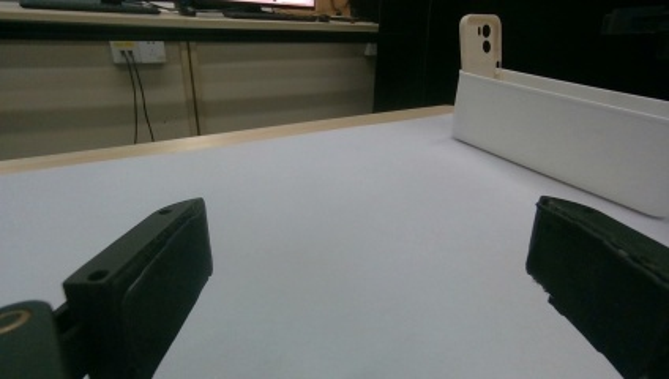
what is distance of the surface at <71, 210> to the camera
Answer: 277 millimetres.
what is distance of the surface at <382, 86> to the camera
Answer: 1499 millimetres.
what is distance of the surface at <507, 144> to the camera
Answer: 426 millimetres.
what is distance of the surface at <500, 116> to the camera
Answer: 423 millimetres.
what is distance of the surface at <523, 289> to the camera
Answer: 237 millimetres.
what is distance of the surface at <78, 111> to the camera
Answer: 1192 millimetres.
